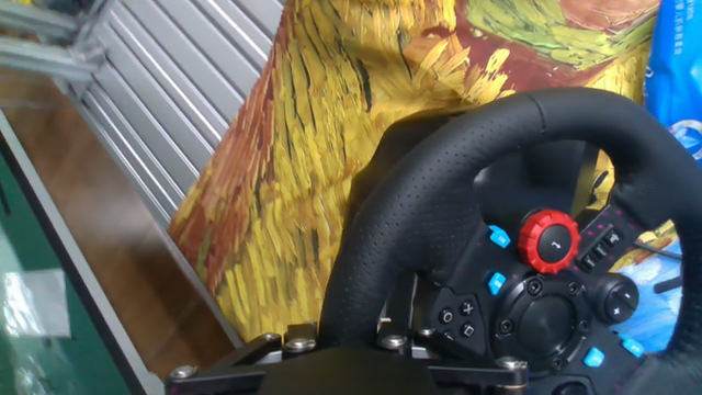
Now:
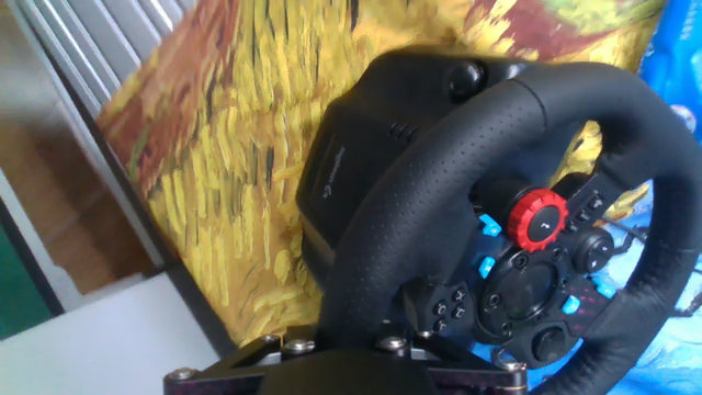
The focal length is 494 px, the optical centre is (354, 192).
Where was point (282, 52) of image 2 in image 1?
[312, 141]
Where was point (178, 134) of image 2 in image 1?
[235, 231]
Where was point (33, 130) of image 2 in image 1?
[135, 253]
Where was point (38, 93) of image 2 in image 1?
[137, 217]
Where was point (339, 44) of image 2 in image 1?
[359, 125]
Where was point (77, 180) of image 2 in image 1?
[174, 294]
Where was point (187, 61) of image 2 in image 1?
[235, 166]
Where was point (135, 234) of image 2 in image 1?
[228, 339]
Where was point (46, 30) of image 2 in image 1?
[124, 161]
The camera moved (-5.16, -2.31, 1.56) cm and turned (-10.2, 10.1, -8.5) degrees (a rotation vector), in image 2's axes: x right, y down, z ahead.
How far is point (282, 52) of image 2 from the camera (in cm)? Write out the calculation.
Same point in image 1: (312, 141)
Lens distortion: small
With the camera's turn undone = (312, 141) rotated by (10.2, -10.1, 8.5) degrees = (234, 34)
Parallax in x = 234 - 282 = -48 px
Pixels from centre = 234 - 354 = -120 px
Depth = (focal length * move right - pixels from centre * move ahead) / parallax = (494 * (-5.16) - (-120) * 1.56) / (-48) = (-2549.04 - (-187.2)) / (-48) = -2361.84 / (-48) = 49.2 cm
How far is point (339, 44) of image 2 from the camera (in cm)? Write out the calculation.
Same point in image 1: (359, 125)
Lens distortion: small
With the camera's turn undone = (359, 125) rotated by (10.2, -10.1, 8.5) degrees = (287, 26)
Parallax in x = 287 - 339 = -52 px
Pixels from centre = 287 - 354 = -67 px
Depth = (focal length * move right - pixels from centre * move ahead) / parallax = (494 * (-5.16) - (-67) * 1.56) / (-52) = (-2549.04 - (-104.52)) / (-52) = -2444.52 / (-52) = 47.0 cm
